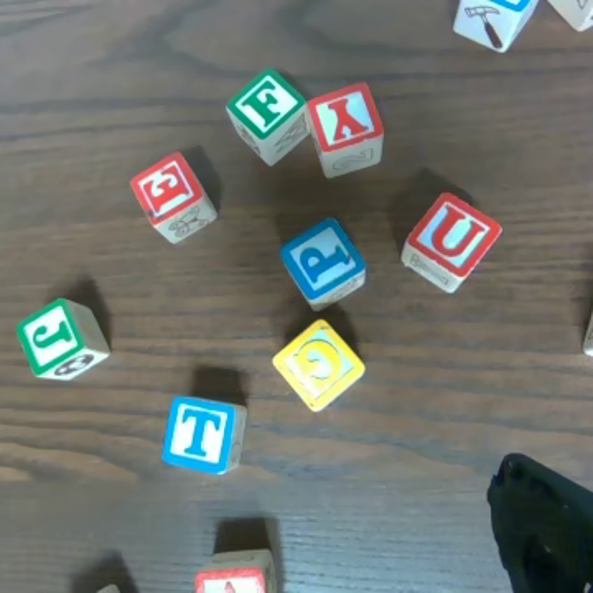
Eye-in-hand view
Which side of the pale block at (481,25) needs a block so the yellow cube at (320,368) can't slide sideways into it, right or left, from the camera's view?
left
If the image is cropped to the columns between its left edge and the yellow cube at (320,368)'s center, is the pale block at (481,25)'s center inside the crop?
no
